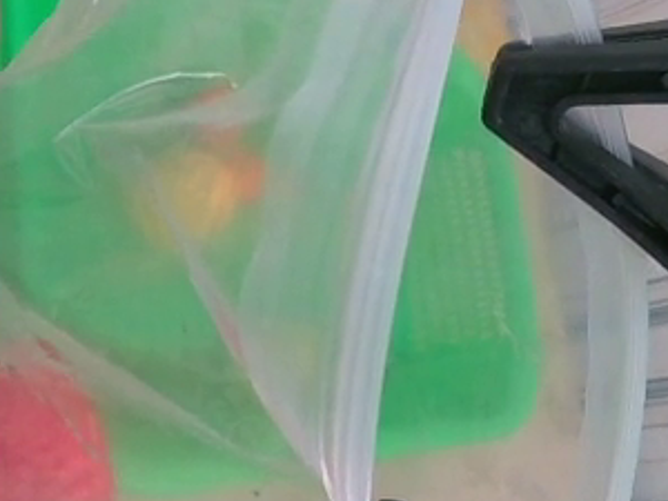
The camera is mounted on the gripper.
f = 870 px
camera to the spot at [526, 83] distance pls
6.2 inches
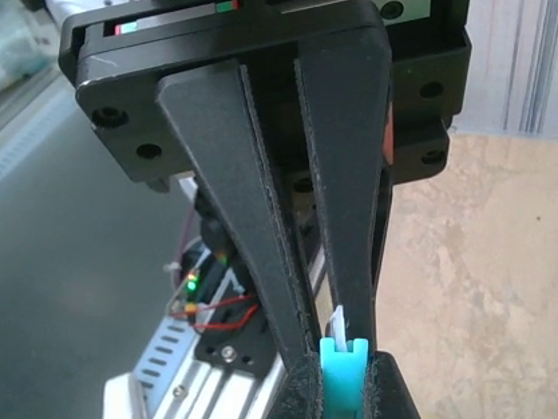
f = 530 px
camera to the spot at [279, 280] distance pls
4.1 inches
